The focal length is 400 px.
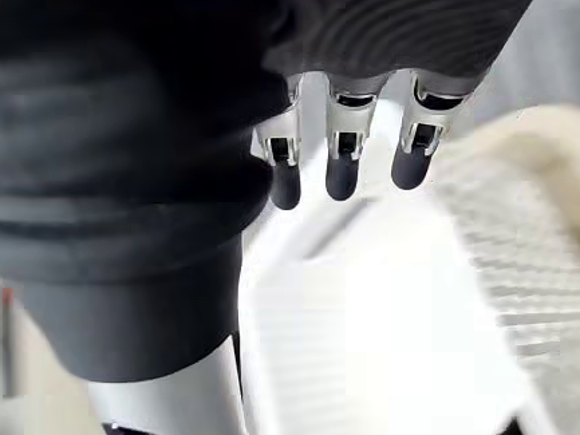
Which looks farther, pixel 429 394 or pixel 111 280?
pixel 429 394

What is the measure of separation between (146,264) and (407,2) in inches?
2.33

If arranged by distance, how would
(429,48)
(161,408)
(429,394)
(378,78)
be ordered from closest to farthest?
(161,408) < (429,48) < (378,78) < (429,394)

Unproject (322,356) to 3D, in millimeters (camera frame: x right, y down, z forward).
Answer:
(32, 141, 396)

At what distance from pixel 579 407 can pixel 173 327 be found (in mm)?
217

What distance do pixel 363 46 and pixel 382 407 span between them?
0.37 meters

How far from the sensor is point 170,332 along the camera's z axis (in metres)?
0.06

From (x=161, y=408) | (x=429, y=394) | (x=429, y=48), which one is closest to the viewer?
(x=161, y=408)

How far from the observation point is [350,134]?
0.17m

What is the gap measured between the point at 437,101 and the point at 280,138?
0.188ft

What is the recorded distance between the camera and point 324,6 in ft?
0.21

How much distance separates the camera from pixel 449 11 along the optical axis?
75 millimetres

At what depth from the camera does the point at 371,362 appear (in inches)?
15.15

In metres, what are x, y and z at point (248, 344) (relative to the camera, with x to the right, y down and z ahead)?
(-0.040, 0.123, 0.385)

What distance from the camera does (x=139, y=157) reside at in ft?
0.16

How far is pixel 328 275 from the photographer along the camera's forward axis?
0.42 metres

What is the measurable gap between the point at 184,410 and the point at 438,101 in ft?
0.39

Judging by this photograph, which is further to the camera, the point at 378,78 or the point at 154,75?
the point at 378,78

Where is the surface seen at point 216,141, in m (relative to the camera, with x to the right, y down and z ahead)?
(-0.009, -0.009, 0.052)

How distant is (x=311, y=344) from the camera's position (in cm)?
40.0

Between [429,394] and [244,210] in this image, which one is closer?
[244,210]

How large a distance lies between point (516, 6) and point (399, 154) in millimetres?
99

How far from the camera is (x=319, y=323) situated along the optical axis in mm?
409
